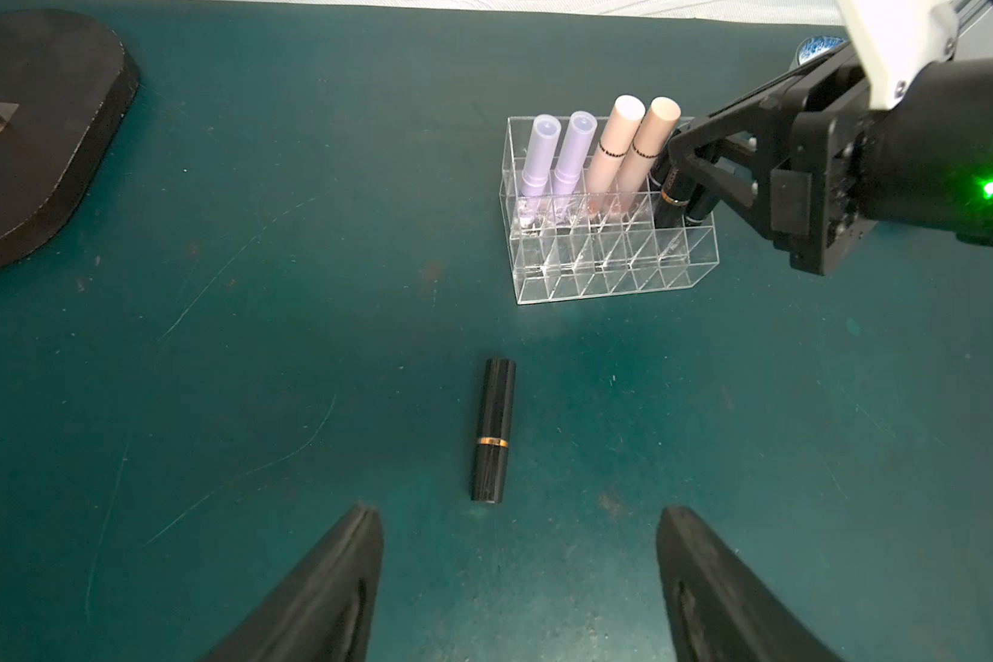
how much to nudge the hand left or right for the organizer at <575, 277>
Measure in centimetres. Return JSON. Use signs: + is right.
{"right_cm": 4.1}
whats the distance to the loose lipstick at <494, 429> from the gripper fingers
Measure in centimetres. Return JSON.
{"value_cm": 14.6}
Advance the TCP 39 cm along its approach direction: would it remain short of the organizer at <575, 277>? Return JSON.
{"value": false}
